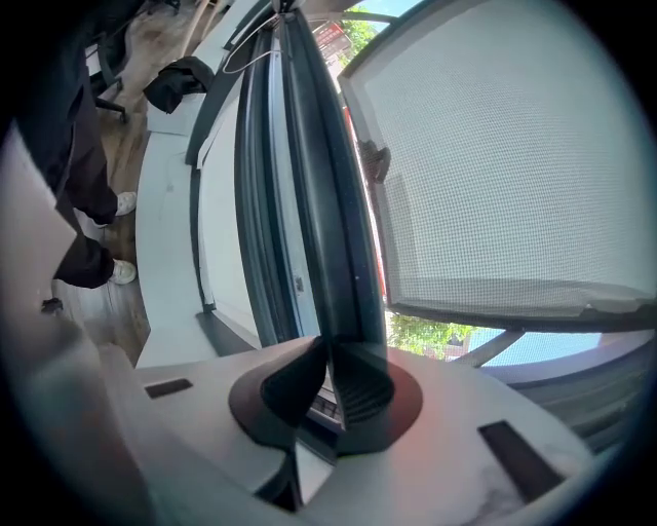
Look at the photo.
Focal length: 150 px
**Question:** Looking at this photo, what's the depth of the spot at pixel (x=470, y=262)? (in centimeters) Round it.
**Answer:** Approx. 24 cm.

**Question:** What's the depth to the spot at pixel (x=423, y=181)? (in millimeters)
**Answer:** Approx. 296 mm.

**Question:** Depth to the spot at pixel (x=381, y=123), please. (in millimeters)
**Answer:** Approx. 339 mm.

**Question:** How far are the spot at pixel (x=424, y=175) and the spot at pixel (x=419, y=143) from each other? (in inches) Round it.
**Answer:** Approx. 3 in.

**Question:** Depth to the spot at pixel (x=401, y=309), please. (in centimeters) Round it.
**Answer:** Approx. 36 cm.

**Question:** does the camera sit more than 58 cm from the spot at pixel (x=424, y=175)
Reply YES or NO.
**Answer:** NO.

